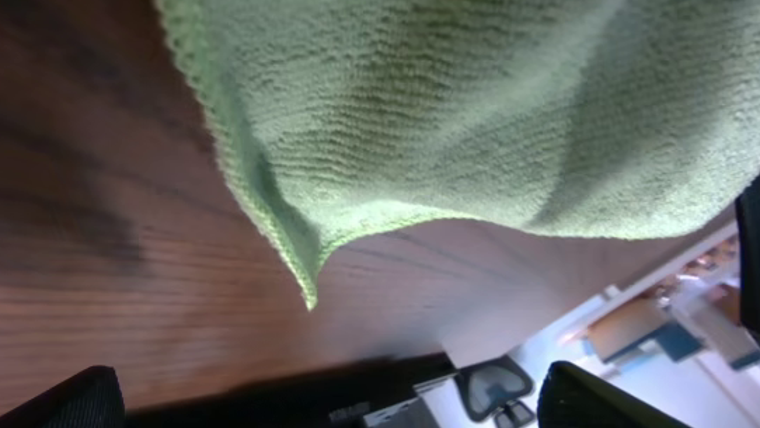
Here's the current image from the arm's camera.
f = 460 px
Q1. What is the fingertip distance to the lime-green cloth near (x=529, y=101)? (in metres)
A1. The fingertips are 0.07 m from the lime-green cloth near (x=529, y=101).

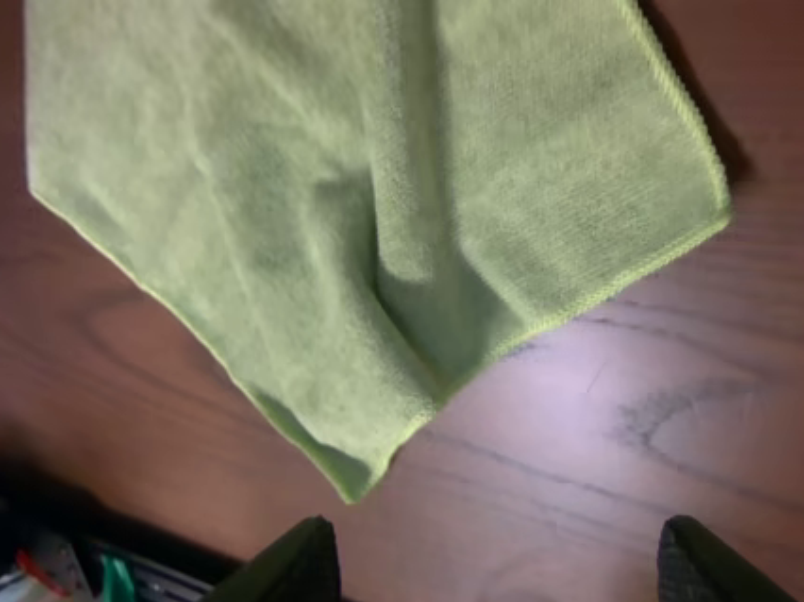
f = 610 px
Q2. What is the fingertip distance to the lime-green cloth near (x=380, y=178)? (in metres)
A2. The fingertips are 0.15 m from the lime-green cloth near (x=380, y=178).

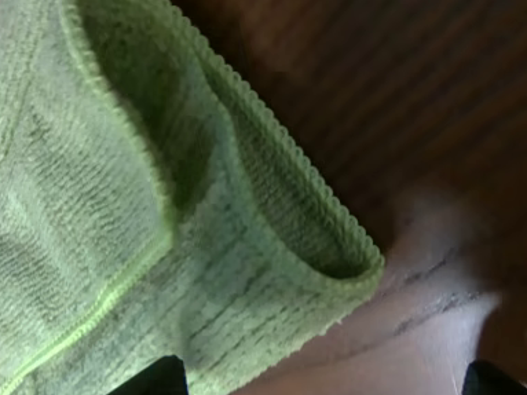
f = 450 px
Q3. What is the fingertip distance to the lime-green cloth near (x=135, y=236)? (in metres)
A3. The fingertips are 0.06 m from the lime-green cloth near (x=135, y=236).

